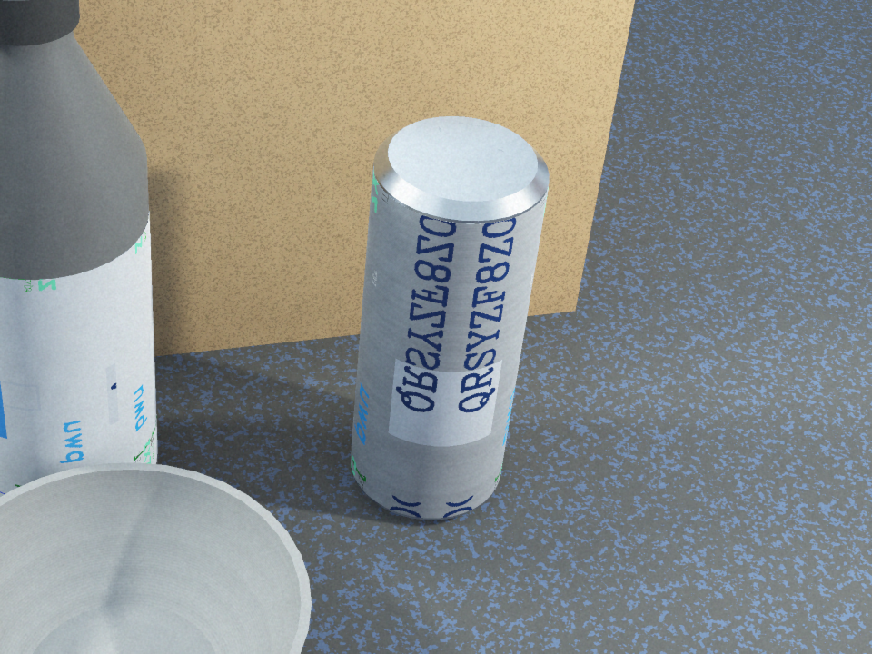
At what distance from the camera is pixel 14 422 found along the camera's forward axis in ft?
1.530

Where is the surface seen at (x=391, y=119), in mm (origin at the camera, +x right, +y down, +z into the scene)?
(-15, -72, 541)

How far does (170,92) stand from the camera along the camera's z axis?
20.10 inches

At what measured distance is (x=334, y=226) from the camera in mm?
565

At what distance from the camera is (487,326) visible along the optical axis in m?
0.474

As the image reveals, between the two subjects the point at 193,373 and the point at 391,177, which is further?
the point at 193,373

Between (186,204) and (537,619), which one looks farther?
(186,204)

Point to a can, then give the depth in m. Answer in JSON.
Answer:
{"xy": [444, 312], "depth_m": 0.467}

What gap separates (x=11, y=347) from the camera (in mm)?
447

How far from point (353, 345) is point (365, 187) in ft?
0.230

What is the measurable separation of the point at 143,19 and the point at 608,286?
23.6 cm

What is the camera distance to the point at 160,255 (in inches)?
21.76

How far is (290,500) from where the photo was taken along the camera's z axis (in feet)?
1.746

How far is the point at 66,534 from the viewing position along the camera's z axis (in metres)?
0.482

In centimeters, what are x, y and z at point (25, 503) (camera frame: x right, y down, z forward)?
(-12.5, 5.4, 47.1)

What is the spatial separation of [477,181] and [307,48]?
9.5 centimetres

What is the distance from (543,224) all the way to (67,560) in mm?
221

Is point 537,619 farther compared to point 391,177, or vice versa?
point 537,619
